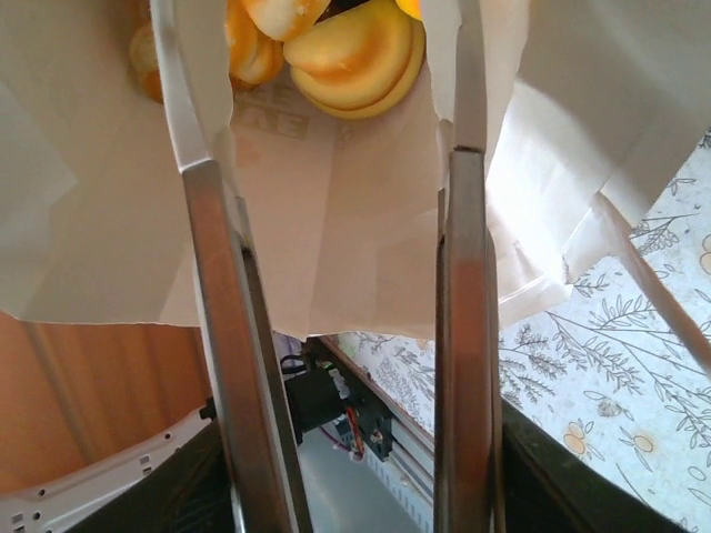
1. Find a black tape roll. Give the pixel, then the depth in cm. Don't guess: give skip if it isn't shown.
skip
2. How far ahead of the fingertips is the round yellow roll at pixel x=361, y=44, measured along the gripper's pointing direction? Round it. Don't guess: give skip if it isn't shown.
14 cm
